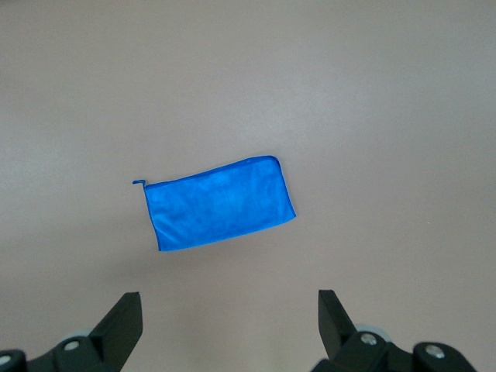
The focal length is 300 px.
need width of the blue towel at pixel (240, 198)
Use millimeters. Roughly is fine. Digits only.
150
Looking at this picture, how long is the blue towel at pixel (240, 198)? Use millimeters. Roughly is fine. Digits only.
295
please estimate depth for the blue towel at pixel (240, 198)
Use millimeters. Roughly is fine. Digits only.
634
